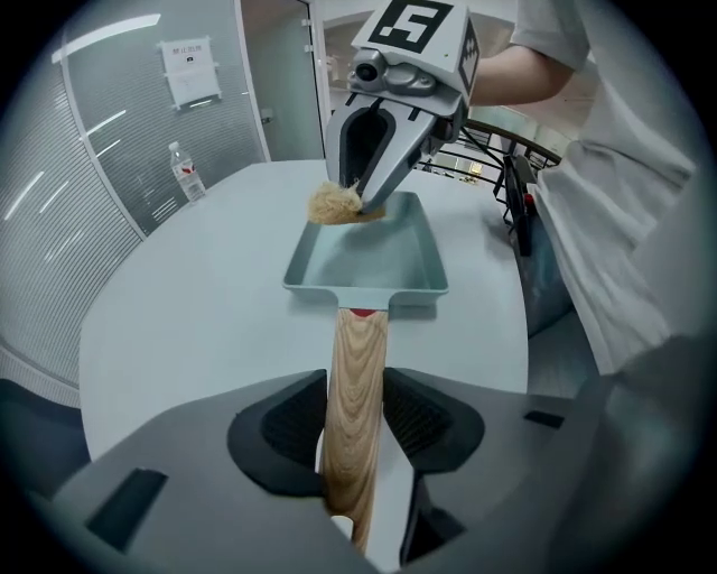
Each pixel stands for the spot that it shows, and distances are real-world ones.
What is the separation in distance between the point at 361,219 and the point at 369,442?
17.5 cm

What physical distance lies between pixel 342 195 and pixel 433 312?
153mm

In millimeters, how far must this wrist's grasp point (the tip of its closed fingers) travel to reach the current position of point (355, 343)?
18

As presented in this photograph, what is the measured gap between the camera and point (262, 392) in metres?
0.067

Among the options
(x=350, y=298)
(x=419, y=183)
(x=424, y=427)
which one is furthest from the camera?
(x=419, y=183)

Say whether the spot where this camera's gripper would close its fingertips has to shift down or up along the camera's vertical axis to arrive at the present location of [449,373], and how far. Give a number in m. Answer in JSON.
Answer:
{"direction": "down", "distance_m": 0.032}

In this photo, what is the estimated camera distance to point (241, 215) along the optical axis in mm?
322

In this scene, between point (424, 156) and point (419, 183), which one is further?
point (419, 183)

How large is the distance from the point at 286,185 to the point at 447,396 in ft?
1.698

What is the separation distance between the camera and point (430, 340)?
0.162 meters

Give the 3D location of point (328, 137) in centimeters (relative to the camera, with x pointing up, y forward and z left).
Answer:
(15.3, 13.9, 2.8)

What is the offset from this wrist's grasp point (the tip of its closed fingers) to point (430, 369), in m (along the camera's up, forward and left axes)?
(-0.026, 0.034, -0.064)

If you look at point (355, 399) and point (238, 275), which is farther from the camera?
point (238, 275)

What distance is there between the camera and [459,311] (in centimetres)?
18.0

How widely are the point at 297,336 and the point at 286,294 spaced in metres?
0.059

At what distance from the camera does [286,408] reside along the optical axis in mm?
63

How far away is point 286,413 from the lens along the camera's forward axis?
0.063m

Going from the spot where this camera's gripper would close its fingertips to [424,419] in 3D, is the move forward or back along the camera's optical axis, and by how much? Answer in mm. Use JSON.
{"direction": "back", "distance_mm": 47}

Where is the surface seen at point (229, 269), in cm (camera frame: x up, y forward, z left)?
(2.6, 22.6, 19.7)

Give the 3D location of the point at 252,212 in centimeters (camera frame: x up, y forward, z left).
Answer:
(16.5, 32.6, 23.0)

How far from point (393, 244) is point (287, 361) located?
0.665ft

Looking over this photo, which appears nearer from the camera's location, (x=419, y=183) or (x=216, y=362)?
(x=216, y=362)

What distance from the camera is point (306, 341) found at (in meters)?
0.164

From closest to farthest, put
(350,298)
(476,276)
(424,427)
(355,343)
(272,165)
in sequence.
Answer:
(424,427), (355,343), (350,298), (476,276), (272,165)

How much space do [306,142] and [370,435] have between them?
2.458 m

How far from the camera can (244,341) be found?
163 mm

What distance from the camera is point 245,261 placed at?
0.771 feet
